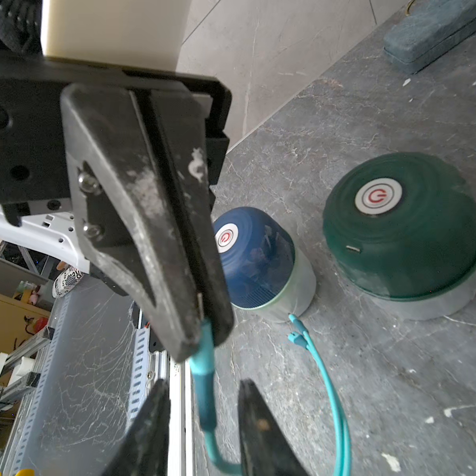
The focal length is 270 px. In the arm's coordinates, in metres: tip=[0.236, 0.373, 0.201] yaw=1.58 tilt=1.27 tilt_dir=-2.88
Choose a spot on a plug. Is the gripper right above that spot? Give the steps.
Plug: at (205, 391)
Spot straight below the gripper: (362, 446)
Offset right in the image ≈ 0.011 m, ignoring height (the point only appears left of the landing spot because of the viewpoint)
Offset up in the image ≈ -0.004 m
Image right, in the arm's axes = (cos(yaw), sin(yaw)) = (cos(1.58), sin(1.58)) = (-0.009, 1.000)
Image up, in the arm's axes = (-sin(yaw), cos(yaw)) = (-1.000, -0.009)
Move = offset right × image right + offset up × image up = 0.011 × (-0.009, 1.000) + (-0.004) × (-1.000, -0.009) = (0.004, 0.011) m
Target = tip + move = (0.236, 0.373) + (0.004, 0.011) = (0.240, 0.384) m
Distance to move = √(0.004² + 0.011²) = 0.012 m
Lined up (within 0.02 m)? 0.012 < 0.02, so yes
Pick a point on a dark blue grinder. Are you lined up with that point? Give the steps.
Dark blue grinder: at (255, 254)
Spot straight below the gripper: (362, 446)
Offset right in the image ≈ -0.015 m
Offset up in the image ≈ 0.116 m
Image right, in the arm's axes = (cos(yaw), sin(yaw)) = (cos(1.58), sin(1.58)) = (-0.009, 1.000)
Image up, in the arm's axes = (-sin(yaw), cos(yaw)) = (-1.000, -0.009)
Move = offset right × image right + offset up × image up = -0.015 × (-0.009, 1.000) + 0.116 × (-1.000, -0.009) = (-0.116, -0.016) m
Target = tip + move = (0.236, 0.373) + (-0.116, -0.016) = (0.120, 0.357) m
Distance to move = √((-0.116)² + (-0.016)²) = 0.117 m
Lined up (within 0.02 m)? 0.117 ≥ 0.02, so no
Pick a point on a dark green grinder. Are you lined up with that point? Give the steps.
Dark green grinder: at (404, 231)
Spot straight below the gripper: (362, 446)
Offset right in the image ≈ 0.084 m
Offset up in the image ≈ 0.081 m
Image right, in the arm's axes = (cos(yaw), sin(yaw)) = (cos(1.58), sin(1.58)) = (-0.009, 1.000)
Image up, in the arm's axes = (-sin(yaw), cos(yaw)) = (-1.000, -0.009)
Move = offset right × image right + offset up × image up = 0.084 × (-0.009, 1.000) + 0.081 × (-1.000, -0.009) = (-0.082, 0.083) m
Target = tip + move = (0.236, 0.373) + (-0.082, 0.083) = (0.154, 0.456) m
Distance to move = √((-0.082)² + 0.083²) = 0.117 m
Lined up (within 0.02 m)? 0.117 ≥ 0.02, so no
